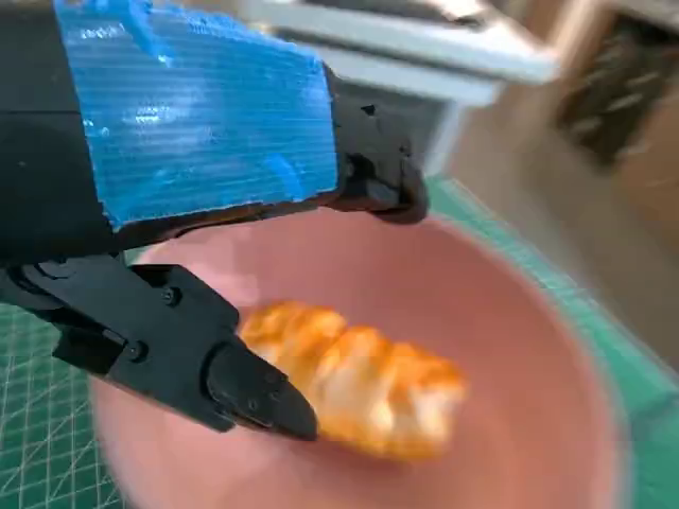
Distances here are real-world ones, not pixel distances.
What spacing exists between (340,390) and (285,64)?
0.147 m

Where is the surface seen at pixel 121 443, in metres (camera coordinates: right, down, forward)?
(-0.064, 0.055, 0.122)

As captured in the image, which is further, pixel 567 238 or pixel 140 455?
pixel 567 238

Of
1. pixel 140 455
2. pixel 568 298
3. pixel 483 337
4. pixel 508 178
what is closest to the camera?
pixel 140 455

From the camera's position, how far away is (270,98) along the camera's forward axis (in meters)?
0.069

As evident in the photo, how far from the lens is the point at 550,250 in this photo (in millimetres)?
1773

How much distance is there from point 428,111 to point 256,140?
1.128m

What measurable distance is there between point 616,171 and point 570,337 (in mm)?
2557

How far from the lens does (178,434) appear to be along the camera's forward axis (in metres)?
0.154

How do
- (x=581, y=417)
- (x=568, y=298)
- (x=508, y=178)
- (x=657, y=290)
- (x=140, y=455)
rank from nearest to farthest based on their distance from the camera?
(x=140, y=455), (x=581, y=417), (x=568, y=298), (x=657, y=290), (x=508, y=178)

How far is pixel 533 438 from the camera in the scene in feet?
0.604

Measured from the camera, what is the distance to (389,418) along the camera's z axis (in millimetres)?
182

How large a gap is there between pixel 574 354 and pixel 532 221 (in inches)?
76.01

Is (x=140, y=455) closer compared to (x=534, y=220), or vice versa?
(x=140, y=455)

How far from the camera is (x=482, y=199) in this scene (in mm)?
1996

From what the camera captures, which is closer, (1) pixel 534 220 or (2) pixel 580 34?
(1) pixel 534 220

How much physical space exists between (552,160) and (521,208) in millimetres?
772

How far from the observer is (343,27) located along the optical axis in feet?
2.755

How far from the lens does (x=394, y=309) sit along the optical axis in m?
0.257

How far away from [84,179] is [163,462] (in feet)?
0.390

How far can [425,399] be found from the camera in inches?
7.33

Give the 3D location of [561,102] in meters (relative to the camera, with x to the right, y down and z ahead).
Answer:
(1.500, -1.041, 2.767)

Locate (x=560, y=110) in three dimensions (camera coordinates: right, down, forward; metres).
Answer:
(1.496, -0.986, 2.773)
